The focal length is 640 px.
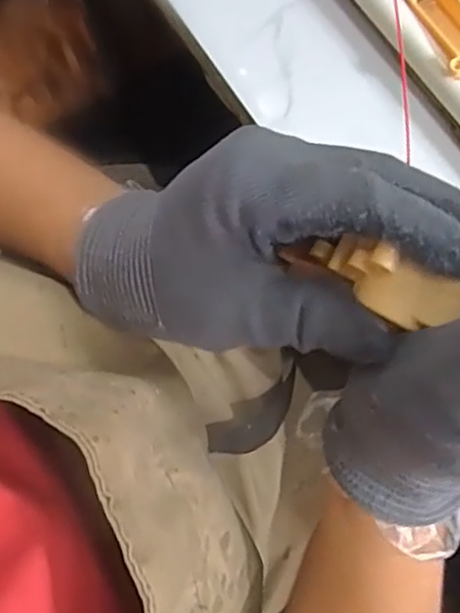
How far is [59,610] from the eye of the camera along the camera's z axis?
202 mm

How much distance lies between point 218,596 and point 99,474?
8.9cm

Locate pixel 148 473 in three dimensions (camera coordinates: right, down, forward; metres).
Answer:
(-0.025, 0.050, 0.214)

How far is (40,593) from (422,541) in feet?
0.404

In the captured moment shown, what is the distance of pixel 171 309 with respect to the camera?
0.713 feet

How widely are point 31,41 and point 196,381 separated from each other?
31.49 inches

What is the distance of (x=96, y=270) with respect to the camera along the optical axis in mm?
237

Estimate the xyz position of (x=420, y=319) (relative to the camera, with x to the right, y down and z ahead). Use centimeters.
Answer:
(5.7, 0.3, 19.5)

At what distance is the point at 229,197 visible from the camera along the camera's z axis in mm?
197

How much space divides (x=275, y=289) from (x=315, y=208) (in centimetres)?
3.2

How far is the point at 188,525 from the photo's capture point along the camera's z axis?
223mm

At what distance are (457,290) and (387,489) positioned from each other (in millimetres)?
72

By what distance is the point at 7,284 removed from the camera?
242mm

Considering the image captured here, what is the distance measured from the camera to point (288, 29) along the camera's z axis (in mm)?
344

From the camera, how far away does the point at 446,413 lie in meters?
0.177

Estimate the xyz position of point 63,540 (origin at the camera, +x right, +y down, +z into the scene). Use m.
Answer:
(-0.049, 0.067, 0.206)

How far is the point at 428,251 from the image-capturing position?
0.604 ft

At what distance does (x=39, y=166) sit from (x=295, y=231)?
131 mm
